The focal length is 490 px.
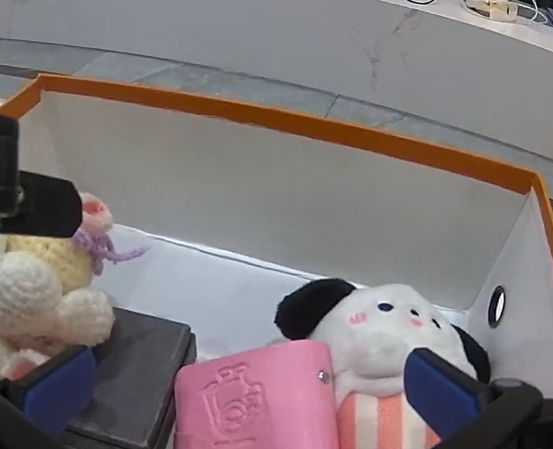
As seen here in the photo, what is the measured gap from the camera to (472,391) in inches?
3.66

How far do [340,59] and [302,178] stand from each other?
3.653 feet

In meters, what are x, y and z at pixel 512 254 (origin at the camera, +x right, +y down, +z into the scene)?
(0.127, 0.015, 0.244)

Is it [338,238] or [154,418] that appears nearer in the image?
[154,418]

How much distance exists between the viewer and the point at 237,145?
0.265 m

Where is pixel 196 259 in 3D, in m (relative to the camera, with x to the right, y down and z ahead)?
(-0.052, 0.023, 0.318)

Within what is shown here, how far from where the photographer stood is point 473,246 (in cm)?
26.4

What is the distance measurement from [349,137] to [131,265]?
163mm

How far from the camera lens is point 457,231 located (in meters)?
0.260

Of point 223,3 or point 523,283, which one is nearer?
point 523,283

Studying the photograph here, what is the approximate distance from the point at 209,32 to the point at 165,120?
119.3 cm

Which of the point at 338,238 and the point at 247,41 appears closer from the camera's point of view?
the point at 338,238

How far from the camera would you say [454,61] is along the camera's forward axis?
1181mm

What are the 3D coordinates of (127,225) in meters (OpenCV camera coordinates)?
(-0.101, 0.001, 0.327)

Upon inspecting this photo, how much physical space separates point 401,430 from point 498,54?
3.907 ft

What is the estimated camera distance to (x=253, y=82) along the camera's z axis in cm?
137.9

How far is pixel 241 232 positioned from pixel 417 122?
111.3 centimetres

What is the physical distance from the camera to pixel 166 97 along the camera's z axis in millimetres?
258

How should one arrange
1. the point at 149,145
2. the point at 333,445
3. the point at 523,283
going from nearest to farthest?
1. the point at 333,445
2. the point at 523,283
3. the point at 149,145

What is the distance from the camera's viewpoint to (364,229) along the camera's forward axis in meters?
0.277

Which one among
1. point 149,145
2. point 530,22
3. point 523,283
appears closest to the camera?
point 523,283

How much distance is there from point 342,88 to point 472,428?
4.387 feet

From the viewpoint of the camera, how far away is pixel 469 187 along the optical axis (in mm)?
243
